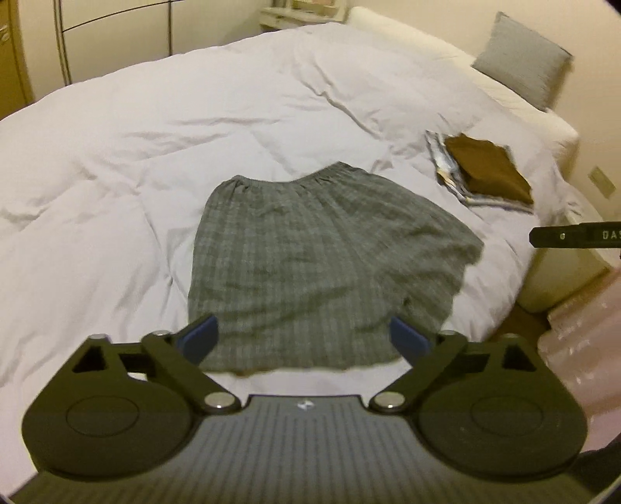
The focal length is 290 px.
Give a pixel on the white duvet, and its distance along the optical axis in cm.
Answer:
(155,136), 54.0 cm

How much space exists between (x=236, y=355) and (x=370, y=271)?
22.6 cm

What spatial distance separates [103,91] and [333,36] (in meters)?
1.03

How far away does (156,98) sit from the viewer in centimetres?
64.3

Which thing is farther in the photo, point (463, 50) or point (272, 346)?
point (463, 50)

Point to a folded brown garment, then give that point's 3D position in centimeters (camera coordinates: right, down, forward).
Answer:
[489, 171], at (46.4, -20.3, 60.5)

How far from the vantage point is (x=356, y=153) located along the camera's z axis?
644 mm

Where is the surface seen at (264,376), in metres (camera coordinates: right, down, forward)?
(-0.052, 0.151, 0.319)

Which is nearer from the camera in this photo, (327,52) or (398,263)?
(398,263)

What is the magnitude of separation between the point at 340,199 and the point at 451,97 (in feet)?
2.32

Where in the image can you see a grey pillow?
[520,54]

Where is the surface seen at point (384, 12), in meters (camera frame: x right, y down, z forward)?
(0.504, -1.550, 1.337)

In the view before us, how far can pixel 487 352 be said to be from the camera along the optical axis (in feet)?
0.25

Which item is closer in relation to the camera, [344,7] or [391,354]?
[391,354]

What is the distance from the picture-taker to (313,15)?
1.48 metres

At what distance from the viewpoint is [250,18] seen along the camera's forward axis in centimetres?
165.1

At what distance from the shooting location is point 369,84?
0.79 meters

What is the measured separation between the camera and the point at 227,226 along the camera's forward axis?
17.25 inches

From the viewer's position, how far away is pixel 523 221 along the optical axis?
60.2cm

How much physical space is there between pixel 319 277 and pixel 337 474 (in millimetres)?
364
